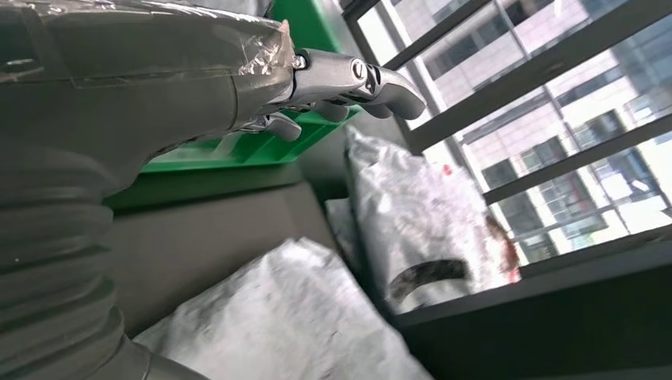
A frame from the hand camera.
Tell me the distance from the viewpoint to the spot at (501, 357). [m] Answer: 0.226 m
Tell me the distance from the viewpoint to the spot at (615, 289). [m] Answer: 0.187 m
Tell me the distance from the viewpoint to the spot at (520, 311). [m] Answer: 0.217 m
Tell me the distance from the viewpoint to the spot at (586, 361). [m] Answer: 0.198 m
